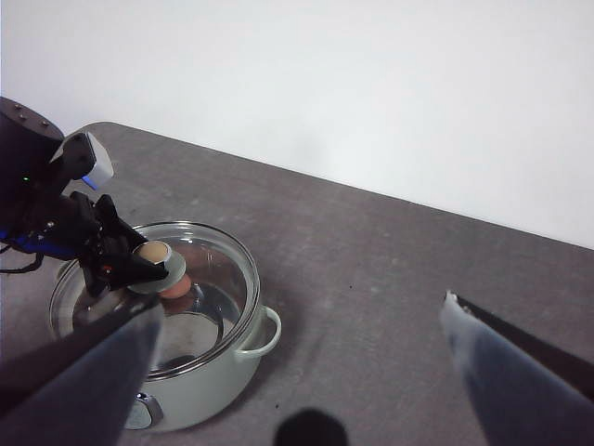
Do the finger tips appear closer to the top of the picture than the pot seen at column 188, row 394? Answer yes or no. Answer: Yes.
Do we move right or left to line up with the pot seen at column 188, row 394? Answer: The pot lies to the gripper's left.
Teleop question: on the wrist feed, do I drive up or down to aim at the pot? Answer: To point right at the pot, the image-frame shift for the gripper is down.
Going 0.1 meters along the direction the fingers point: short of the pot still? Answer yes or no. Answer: Yes.
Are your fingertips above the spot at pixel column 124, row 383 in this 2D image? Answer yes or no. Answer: Yes.
